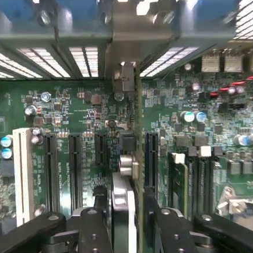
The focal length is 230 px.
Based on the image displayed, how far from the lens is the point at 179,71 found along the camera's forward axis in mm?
189

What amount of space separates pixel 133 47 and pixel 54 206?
147 millimetres

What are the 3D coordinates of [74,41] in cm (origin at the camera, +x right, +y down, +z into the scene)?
(-1.9, -3.1, 8.1)

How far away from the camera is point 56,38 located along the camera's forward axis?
0.254ft

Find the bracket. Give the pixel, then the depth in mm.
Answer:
(125,39), 82 mm

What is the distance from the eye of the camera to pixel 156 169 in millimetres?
188

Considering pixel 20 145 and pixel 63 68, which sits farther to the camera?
pixel 20 145

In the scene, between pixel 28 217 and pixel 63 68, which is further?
pixel 28 217

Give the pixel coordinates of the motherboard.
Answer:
(70,104)

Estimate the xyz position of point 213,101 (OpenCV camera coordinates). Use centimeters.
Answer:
(7.2, -2.1, 19.5)

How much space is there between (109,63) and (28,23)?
0.06 metres

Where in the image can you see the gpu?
(137, 127)

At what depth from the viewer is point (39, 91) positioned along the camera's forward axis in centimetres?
17.8

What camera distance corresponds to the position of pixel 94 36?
0.257 feet

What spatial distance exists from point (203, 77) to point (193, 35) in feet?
0.39

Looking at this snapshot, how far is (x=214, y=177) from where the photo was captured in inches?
7.89

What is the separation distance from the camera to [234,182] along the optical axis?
202 mm

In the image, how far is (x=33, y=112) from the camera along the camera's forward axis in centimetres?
17.7

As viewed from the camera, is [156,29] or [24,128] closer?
[156,29]

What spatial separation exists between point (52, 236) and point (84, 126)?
0.343 feet
